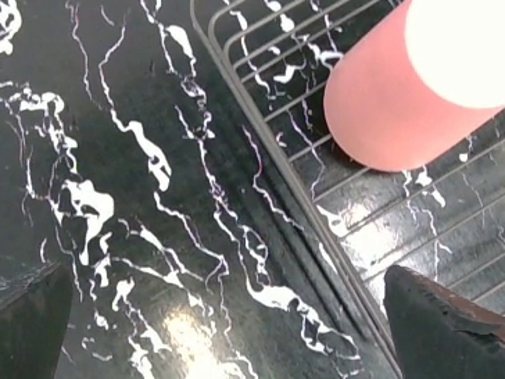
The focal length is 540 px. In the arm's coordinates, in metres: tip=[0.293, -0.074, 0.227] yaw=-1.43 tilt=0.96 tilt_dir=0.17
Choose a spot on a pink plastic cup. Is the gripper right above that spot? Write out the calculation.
Pink plastic cup: pixel (464, 46)
Going straight down, the gripper lands at: (245, 264)
Error right in the picture ≈ 0.091 m
Error up in the picture ≈ 0.090 m
Picture right, in the arm's axes = (cos(yaw), sin(yaw)) = (cos(-1.43), sin(-1.43)) = (0.140, -0.990)
Picture up, in the arm's axes = (-sin(yaw), cos(yaw)) = (0.990, 0.140)
Move = error right × picture right + error up × picture up = 0.091 × (0.140, -0.990) + 0.090 × (0.990, 0.140) = (0.102, -0.077) m
New position = tip + move = (0.293, -0.074) + (0.102, -0.077) = (0.395, -0.151) m
Distance to move = √(0.102² + (-0.077)²) = 0.128 m
Lined up (within 0.02 m)? 0.128 ≥ 0.02, so no
